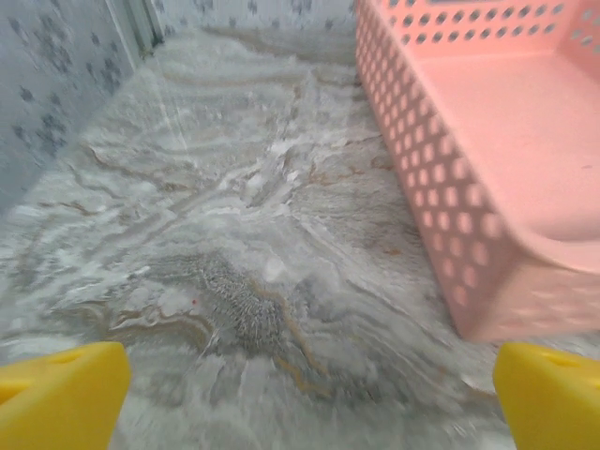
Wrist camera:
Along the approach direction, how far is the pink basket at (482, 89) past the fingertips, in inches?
10.0 inches
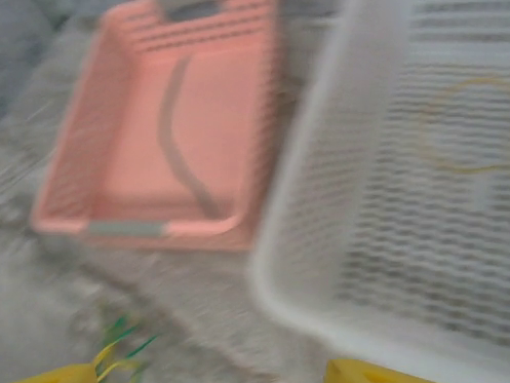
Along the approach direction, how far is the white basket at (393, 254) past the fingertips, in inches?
8.6 inches
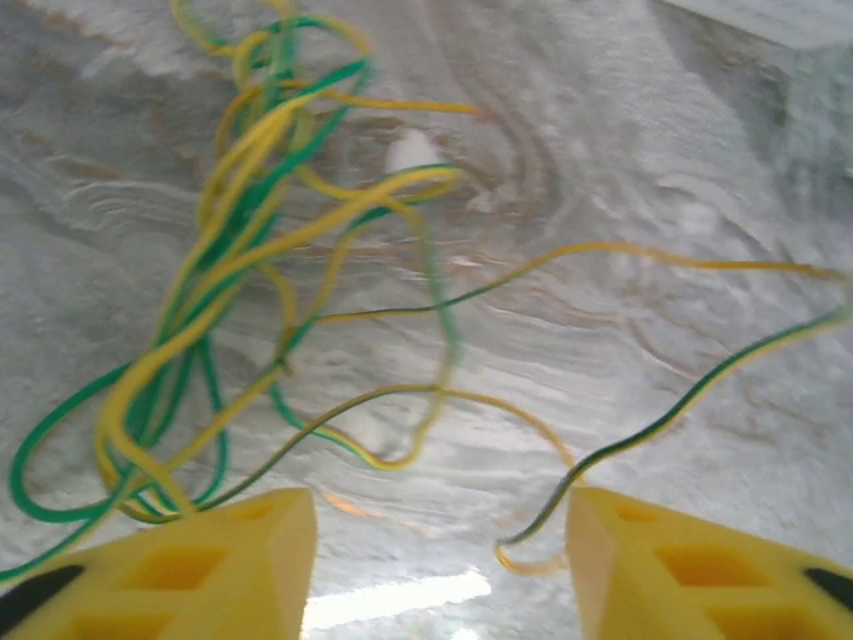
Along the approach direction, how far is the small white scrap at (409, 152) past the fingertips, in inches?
4.4 inches
